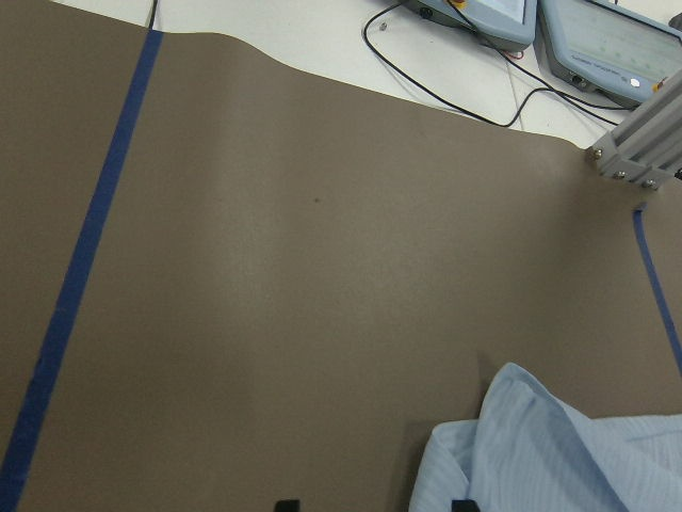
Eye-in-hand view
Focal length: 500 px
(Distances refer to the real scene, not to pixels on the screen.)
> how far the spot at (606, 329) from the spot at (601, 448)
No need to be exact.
3 in
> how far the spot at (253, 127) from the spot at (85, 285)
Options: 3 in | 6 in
6 in
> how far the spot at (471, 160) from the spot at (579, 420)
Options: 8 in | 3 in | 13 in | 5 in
8 in
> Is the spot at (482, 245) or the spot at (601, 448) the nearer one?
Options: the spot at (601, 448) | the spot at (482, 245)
the spot at (601, 448)
